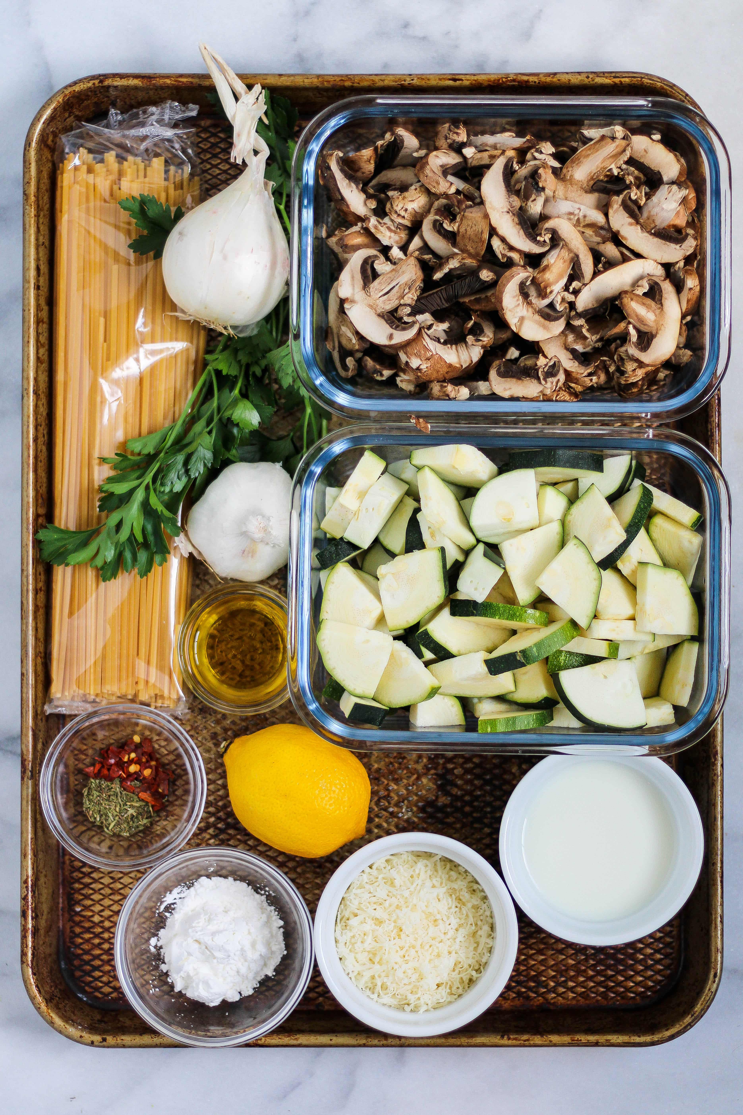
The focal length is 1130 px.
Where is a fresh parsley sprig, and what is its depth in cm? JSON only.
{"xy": [204, 415], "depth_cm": 52.0}
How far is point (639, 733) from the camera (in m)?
0.497
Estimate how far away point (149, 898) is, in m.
0.544
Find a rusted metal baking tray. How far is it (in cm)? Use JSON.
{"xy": [402, 783], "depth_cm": 54.3}
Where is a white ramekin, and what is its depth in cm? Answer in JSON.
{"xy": [470, 996], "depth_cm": 52.0}
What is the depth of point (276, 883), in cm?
53.6
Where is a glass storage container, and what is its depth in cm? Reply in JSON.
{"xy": [496, 443], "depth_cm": 50.4}
